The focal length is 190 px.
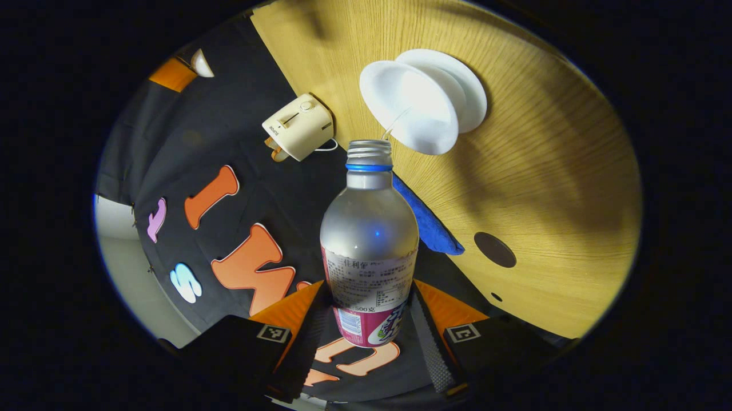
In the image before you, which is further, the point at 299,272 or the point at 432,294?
the point at 299,272

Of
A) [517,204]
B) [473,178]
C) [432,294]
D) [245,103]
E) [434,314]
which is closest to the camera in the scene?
[434,314]

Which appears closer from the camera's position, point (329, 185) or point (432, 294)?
point (432, 294)

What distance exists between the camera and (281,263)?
19.53 inches

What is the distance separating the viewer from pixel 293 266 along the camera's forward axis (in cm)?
49.5

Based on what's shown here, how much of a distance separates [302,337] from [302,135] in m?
0.440

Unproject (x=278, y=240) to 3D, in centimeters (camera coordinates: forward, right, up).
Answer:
(51.5, -27.1, -10.7)

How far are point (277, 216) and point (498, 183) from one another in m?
0.563

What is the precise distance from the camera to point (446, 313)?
0.084 meters

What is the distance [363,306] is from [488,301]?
0.644 metres

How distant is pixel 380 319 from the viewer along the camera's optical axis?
102 mm

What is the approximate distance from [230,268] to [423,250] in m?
0.657

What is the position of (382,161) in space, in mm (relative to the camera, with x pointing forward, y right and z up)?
(91, 8, 28)

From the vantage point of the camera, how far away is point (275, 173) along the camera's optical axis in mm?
480

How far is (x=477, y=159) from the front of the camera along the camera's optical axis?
0.163m

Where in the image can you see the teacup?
[409,103]

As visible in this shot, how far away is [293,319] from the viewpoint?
7.9 cm

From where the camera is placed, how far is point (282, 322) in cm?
7.5
